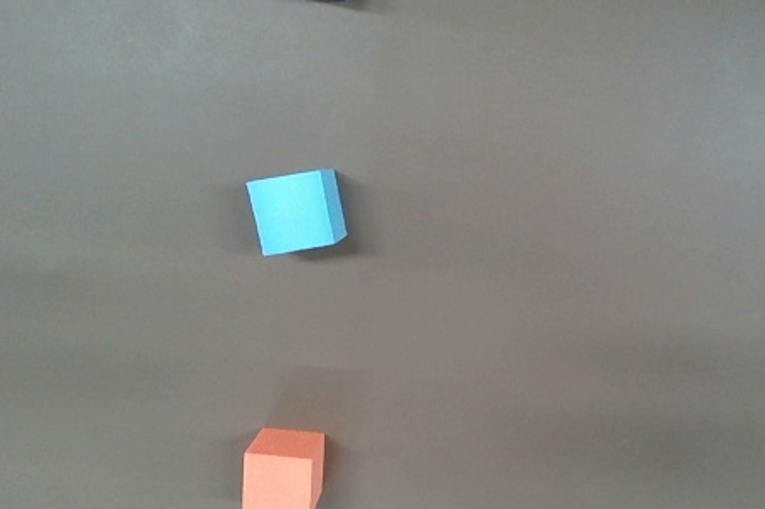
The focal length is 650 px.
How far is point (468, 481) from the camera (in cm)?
64.5
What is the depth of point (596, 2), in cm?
54.7
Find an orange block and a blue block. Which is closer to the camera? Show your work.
Orange block: at (284, 459), depth ~ 57.5 cm
Blue block: at (300, 205), depth ~ 51.7 cm
Depths: 51.7 < 57.5
Closer to the camera: blue block
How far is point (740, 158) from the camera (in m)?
0.58
